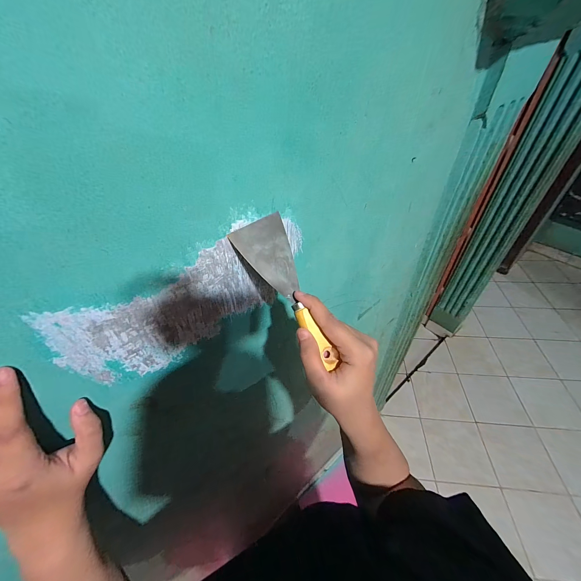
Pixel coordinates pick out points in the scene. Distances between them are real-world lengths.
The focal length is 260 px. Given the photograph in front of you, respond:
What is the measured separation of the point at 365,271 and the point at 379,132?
23.4 cm

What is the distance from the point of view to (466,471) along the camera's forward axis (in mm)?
1212

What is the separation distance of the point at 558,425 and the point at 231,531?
1624 mm

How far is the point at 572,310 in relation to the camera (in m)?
1.853

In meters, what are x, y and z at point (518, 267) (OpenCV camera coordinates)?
(1.914, -0.192, 2.185)

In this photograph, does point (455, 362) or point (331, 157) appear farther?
point (455, 362)

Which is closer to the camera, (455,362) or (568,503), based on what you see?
(568,503)

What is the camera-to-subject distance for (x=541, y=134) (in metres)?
1.035

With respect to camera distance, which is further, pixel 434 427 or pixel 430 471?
pixel 434 427

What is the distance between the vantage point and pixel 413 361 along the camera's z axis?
1694 millimetres

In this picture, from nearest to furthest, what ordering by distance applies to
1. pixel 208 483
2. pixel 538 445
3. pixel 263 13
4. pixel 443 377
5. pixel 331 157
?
1. pixel 263 13
2. pixel 331 157
3. pixel 208 483
4. pixel 538 445
5. pixel 443 377

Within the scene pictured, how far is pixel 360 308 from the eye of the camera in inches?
21.32

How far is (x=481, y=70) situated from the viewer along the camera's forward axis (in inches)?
14.24

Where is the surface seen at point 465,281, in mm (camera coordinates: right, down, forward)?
(1043, -55, 1554)

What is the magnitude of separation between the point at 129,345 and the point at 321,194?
245 mm

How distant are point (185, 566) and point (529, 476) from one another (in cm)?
153.5

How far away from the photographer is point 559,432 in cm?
123.9

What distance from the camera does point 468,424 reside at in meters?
1.359

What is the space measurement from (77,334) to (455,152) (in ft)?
1.859

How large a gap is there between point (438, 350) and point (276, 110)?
1832 millimetres

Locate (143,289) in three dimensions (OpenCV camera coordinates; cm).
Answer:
(-12.1, 0.0, 21.4)

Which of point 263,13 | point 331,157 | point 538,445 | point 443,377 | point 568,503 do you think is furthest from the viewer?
point 443,377

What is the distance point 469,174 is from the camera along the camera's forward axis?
0.495 meters
